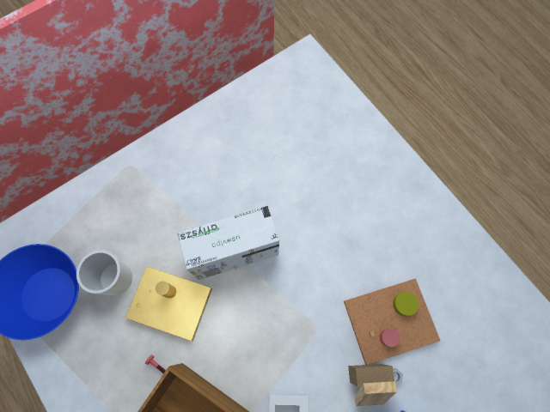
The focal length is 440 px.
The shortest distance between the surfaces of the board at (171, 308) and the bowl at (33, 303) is 92 mm.
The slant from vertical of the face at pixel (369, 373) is 90°.
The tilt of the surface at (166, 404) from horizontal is 0°.
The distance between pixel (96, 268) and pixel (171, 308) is 165 mm.
